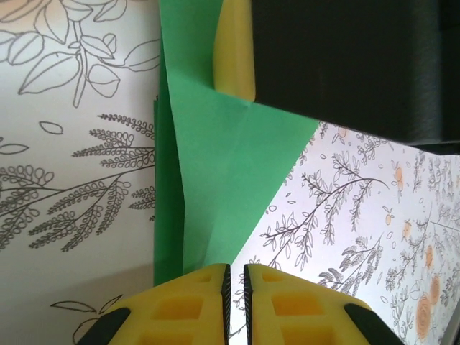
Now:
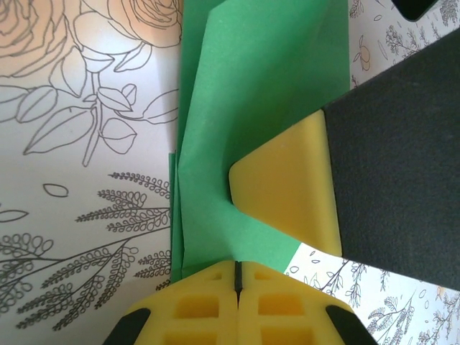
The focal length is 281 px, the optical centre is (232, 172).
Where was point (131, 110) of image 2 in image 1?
[113, 57]
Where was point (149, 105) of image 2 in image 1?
[129, 54]
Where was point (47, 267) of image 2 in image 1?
[50, 195]
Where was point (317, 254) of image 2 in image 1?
[293, 195]
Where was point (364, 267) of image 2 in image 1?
[335, 209]
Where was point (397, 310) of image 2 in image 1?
[367, 248]
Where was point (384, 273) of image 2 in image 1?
[354, 215]
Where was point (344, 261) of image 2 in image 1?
[318, 203]
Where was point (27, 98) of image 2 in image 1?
[16, 42]
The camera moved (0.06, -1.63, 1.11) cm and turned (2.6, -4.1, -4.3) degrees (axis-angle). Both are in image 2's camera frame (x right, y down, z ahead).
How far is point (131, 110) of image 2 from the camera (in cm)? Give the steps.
Same point in image 1: (113, 57)
Lens distortion: small
Corrected for the turn = (113, 57) rotated by (-2.6, 4.1, 4.3) degrees = (146, 67)
Parallax in y = 67 - 110 = -43 px
Pixels from centre = 67 - 172 = -105 px
Depth = (focal length * move down - pixels from centre * move ahead) / parallax = (281 * (-1.63) - (-105) * 1.11) / (-43) = (-458.03 - (-116.55)) / (-43) = -341.48 / (-43) = 7.9 cm
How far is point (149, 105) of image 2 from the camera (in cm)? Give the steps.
Same point in image 1: (129, 54)
Lens distortion: small
Corrected for the turn = (129, 54) rotated by (-2.6, 4.1, 4.3) degrees = (161, 65)
Parallax in y = 65 - 105 = -40 px
Pixels from centre = 65 - 172 = -107 px
Depth = (focal length * move down - pixels from centre * move ahead) / parallax = (281 * (-1.63) - (-107) * 1.11) / (-40) = (-458.03 - (-118.77)) / (-40) = -339.26 / (-40) = 8.5 cm
